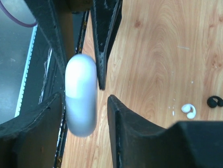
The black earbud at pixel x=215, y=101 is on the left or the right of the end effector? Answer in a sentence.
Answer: Relative to my fingers, the black earbud at pixel x=215, y=101 is on my right.
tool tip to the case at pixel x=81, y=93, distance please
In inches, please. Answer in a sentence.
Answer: The gap between the jaw tips and the case at pixel x=81, y=93 is about 0.7 inches.
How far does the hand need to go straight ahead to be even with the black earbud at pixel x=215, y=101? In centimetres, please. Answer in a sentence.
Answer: The black earbud at pixel x=215, y=101 lies ahead of the gripper tips, along the gripper axis, by 8.4 centimetres.
